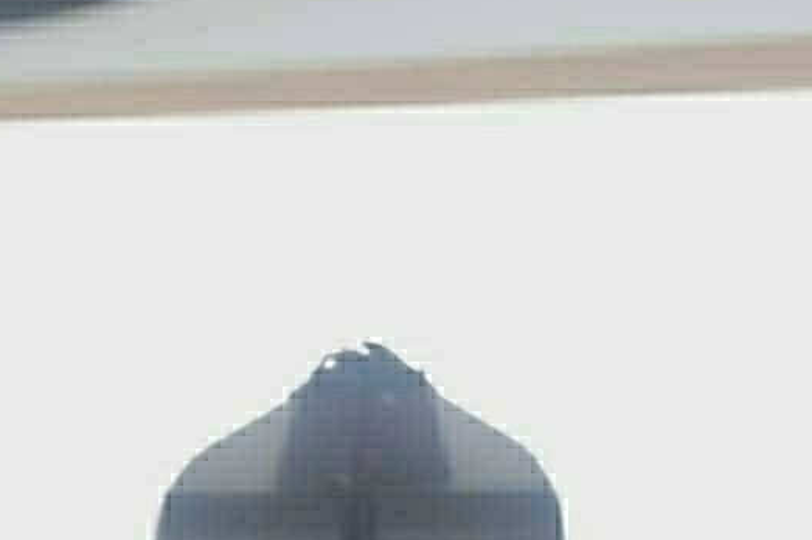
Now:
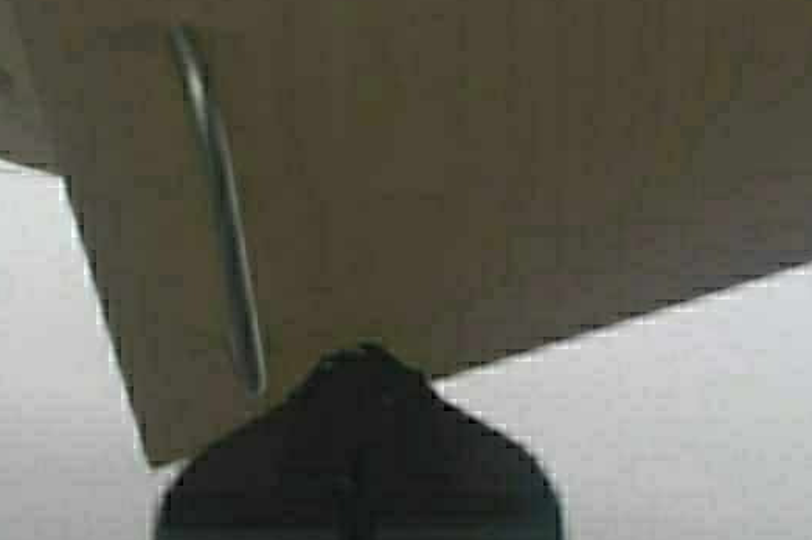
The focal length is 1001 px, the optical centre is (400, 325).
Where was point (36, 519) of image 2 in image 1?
out of view
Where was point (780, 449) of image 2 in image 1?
out of view
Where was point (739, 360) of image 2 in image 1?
out of view
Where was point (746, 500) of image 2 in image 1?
out of view
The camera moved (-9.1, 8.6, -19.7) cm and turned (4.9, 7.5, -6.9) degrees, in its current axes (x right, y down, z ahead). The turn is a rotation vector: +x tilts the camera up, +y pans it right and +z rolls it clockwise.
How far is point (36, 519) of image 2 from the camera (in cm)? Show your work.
Match in image 1: out of view, so can't triangulate
Estimated depth ≈ 62.5 cm
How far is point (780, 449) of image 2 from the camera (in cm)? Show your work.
Match in image 1: out of view, so can't triangulate
Estimated depth ≈ 64.9 cm
